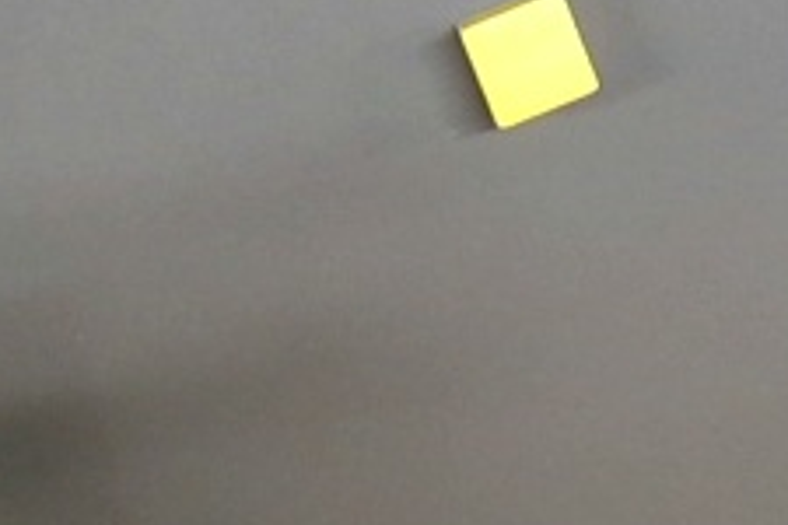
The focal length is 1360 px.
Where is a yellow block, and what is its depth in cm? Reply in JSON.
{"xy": [527, 54], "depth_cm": 65.7}
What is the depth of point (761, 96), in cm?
67.5
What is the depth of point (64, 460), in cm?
68.7
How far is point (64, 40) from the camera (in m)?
0.66
